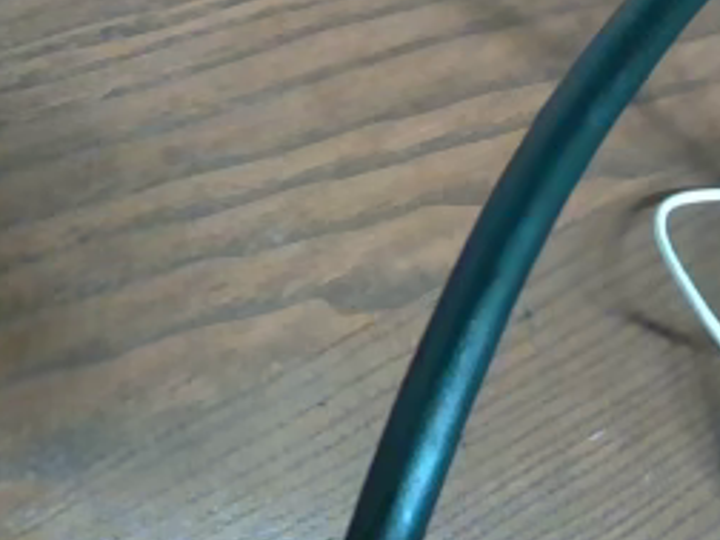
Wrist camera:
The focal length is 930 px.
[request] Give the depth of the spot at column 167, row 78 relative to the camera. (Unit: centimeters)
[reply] ~22.8 centimetres
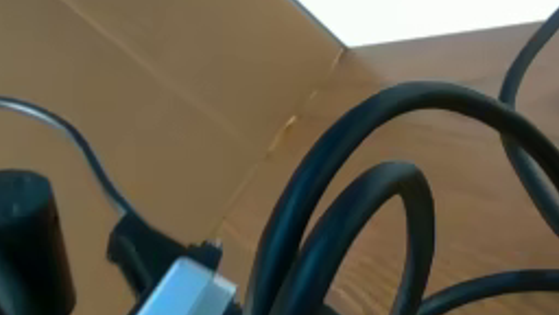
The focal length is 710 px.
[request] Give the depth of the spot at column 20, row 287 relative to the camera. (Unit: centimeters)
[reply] ~28.1 centimetres
